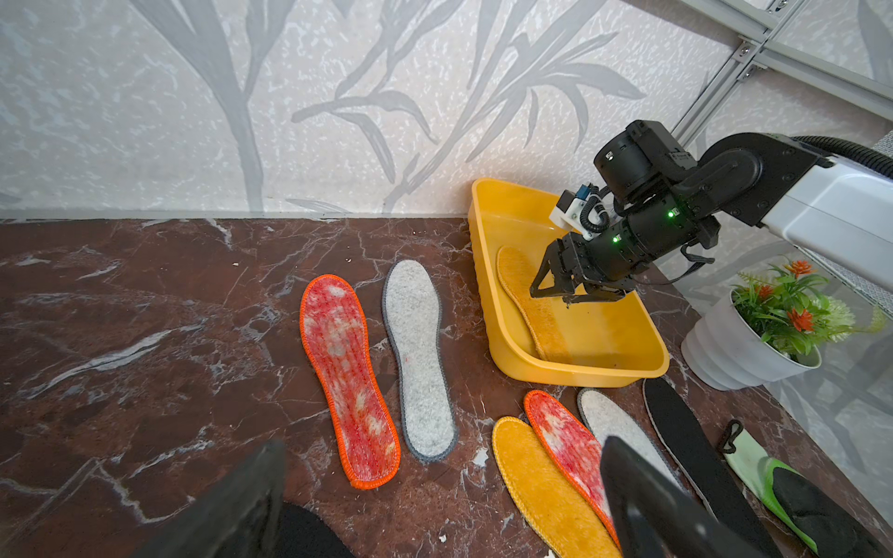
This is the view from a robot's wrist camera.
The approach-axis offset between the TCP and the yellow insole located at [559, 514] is 4.6 in.
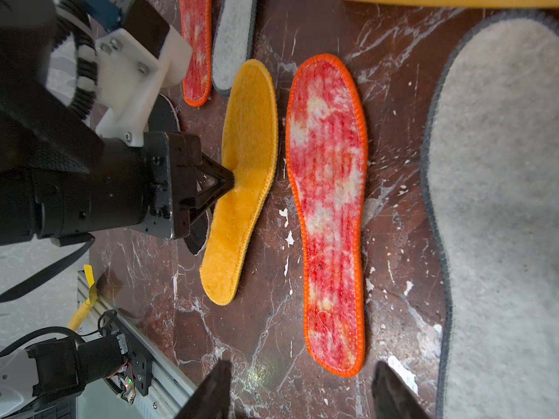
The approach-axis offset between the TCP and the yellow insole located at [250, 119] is 7.9 in.
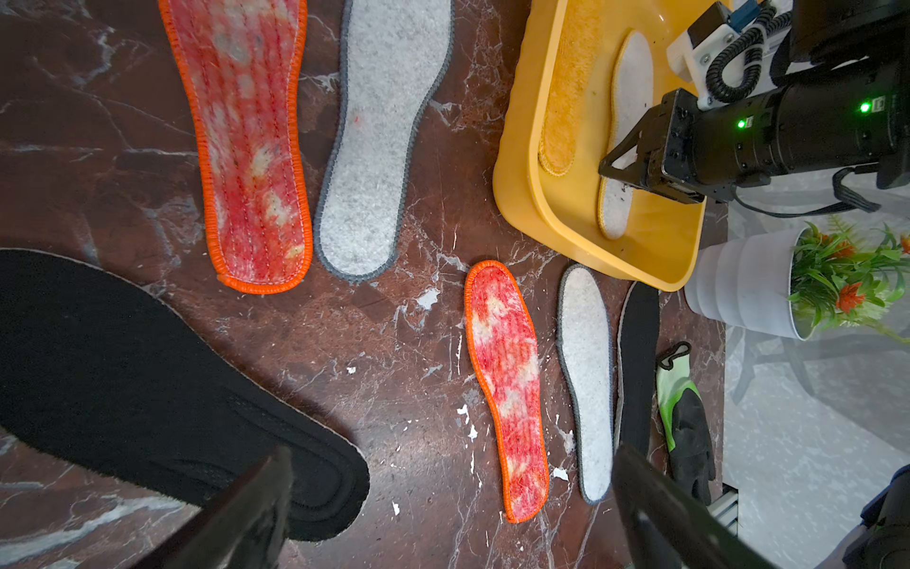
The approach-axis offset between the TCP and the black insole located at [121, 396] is 2.4 in.
